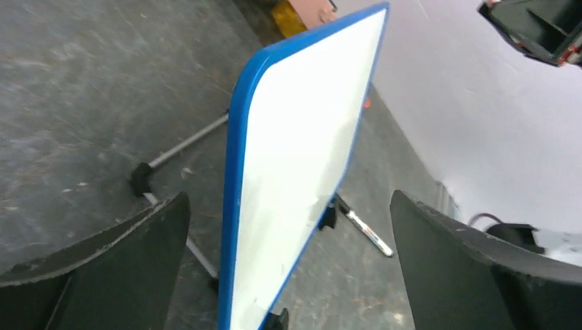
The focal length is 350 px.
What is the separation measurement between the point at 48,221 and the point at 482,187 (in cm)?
84.5

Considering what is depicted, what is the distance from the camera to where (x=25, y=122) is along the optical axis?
0.223m

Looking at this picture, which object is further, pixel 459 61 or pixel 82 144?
pixel 459 61

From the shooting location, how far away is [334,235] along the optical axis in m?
0.421

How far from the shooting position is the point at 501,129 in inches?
29.47

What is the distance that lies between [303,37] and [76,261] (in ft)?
0.380

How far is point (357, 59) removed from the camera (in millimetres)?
274

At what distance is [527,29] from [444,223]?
0.330 metres

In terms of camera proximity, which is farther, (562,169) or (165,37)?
(562,169)

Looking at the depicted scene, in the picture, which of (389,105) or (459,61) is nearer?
(459,61)

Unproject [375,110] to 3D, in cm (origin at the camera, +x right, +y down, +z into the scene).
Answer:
(17.4, -11.3, 72.1)

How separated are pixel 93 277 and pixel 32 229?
16.2 centimetres

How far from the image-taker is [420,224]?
0.116m

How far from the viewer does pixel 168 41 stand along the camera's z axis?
0.352 metres

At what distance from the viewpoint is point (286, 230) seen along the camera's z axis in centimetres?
24.2

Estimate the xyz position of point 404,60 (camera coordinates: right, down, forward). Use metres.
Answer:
(0.253, -0.231, 0.771)

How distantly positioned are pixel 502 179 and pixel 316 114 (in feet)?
2.448

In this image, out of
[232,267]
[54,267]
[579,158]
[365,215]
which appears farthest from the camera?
[579,158]

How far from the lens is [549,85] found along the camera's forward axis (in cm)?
68.2

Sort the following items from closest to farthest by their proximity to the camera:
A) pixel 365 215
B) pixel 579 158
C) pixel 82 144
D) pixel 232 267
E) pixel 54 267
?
1. pixel 54 267
2. pixel 232 267
3. pixel 82 144
4. pixel 365 215
5. pixel 579 158

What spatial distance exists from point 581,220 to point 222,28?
84.2 centimetres

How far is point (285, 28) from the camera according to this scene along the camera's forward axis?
55.0 cm

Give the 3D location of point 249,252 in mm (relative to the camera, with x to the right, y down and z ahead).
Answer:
(-20, 42, 174)
